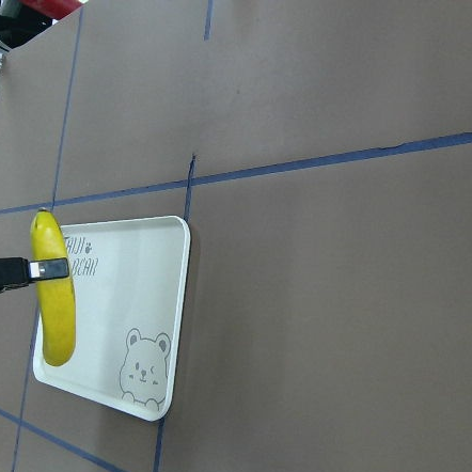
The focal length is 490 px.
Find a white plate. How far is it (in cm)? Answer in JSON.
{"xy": [129, 264], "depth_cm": 72.9}
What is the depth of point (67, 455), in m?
0.76
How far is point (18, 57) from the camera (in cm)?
116.2
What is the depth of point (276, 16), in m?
0.61
